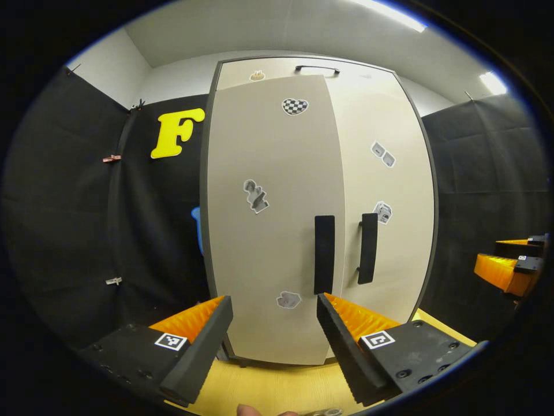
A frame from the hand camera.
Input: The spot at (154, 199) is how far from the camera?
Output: 78.4 centimeters
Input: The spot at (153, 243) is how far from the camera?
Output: 77.2 centimeters
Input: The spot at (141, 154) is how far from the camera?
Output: 76.9 centimeters
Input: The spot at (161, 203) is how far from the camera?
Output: 79.3 centimeters
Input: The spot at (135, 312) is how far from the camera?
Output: 66.4 centimeters
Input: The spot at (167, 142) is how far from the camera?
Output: 80.9 centimeters
